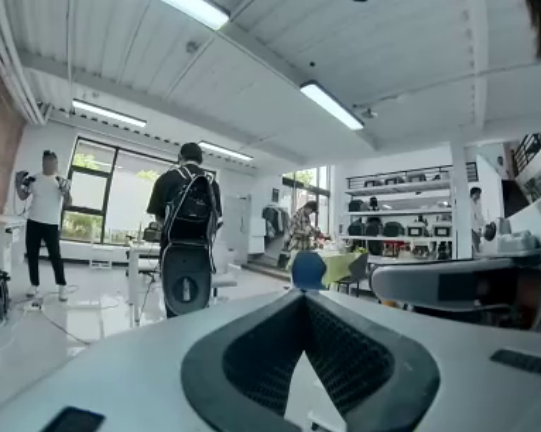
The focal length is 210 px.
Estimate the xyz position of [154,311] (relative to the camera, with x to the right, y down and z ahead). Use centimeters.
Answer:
(-140.0, 115.9, 239.6)

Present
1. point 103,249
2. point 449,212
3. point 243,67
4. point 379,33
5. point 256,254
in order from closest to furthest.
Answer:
point 379,33 < point 243,67 < point 449,212 < point 103,249 < point 256,254

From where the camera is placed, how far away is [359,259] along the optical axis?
2.759 m

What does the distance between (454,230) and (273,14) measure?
3521 millimetres

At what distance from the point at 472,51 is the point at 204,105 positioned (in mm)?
3592

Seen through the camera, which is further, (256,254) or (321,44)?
(256,254)

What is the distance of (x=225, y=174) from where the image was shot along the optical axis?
5627mm

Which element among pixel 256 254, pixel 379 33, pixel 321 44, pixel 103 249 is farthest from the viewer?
pixel 256 254

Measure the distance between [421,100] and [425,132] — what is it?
1.059 m

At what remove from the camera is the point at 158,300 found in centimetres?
277.1

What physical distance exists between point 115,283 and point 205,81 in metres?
3.287

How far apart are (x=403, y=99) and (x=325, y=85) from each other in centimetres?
97.4

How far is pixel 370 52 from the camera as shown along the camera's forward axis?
5.420 ft

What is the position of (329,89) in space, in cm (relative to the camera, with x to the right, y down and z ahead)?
(73.8, -162.4, 238.3)

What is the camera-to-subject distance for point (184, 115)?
316.4 centimetres

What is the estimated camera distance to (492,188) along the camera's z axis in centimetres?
421.8

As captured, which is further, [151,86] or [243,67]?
[151,86]

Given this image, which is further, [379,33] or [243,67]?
[243,67]

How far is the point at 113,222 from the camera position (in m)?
4.342

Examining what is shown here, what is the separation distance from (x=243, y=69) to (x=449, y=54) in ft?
7.588

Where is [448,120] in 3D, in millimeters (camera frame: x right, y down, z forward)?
(2823, -1482, 2505)

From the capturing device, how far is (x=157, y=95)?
9.188ft

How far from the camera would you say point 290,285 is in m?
4.134
